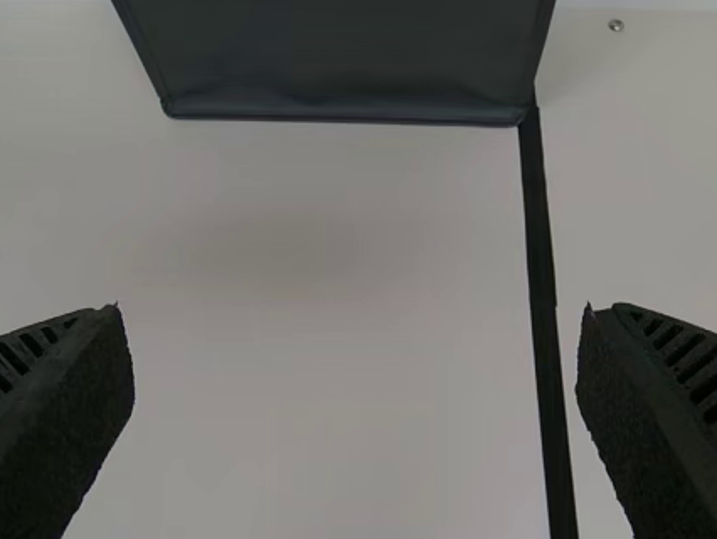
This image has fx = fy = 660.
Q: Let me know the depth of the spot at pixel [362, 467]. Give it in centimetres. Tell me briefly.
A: Depth: 42.5 centimeters.
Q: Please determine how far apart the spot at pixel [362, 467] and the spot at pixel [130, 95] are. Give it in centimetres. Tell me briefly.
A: approx 36.1 centimeters
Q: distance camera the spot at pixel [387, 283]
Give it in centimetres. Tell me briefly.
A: Depth: 48.1 centimeters.
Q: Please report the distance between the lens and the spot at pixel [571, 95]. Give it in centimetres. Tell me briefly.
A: Depth: 55.1 centimeters.
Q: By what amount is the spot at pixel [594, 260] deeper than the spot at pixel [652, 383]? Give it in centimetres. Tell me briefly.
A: It's 39.7 centimeters farther away.
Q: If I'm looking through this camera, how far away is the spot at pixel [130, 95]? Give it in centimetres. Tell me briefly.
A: I'd estimate 56.4 centimeters.
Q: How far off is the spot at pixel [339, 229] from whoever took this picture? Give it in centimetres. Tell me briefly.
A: Roughly 50.1 centimeters.
